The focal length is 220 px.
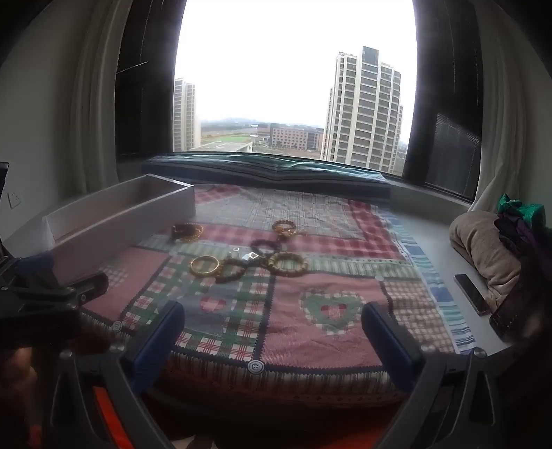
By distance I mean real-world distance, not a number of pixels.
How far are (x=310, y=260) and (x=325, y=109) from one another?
2.571 ft

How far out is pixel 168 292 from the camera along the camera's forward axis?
35.2 cm

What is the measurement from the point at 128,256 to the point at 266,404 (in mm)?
444

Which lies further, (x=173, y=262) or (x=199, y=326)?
(x=173, y=262)

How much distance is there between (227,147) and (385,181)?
778 mm

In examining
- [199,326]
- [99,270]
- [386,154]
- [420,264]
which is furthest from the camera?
[386,154]

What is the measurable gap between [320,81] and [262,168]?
532 mm

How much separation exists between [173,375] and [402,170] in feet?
3.996

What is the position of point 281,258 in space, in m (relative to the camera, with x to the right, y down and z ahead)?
(0.014, 0.078, 0.486)

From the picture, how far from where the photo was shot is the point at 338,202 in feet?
2.723

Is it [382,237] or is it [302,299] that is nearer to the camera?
[302,299]

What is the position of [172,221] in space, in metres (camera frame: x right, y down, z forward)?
(-0.304, -0.012, 0.579)

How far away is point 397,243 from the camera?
590 millimetres

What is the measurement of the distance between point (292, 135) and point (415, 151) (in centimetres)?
63.7

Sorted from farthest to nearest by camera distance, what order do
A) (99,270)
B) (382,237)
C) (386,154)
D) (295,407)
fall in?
(386,154) → (382,237) → (99,270) → (295,407)

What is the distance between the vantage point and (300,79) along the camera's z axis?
856mm

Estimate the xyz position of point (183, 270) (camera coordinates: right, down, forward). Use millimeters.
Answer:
(-197, 95, 419)

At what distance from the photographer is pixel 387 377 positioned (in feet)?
0.740

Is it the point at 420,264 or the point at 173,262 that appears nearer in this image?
the point at 173,262

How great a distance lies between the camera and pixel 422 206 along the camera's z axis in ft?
2.783

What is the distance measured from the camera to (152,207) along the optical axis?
0.504m

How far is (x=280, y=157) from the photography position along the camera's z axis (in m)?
0.941

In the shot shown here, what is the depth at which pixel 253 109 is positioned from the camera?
0.940 meters
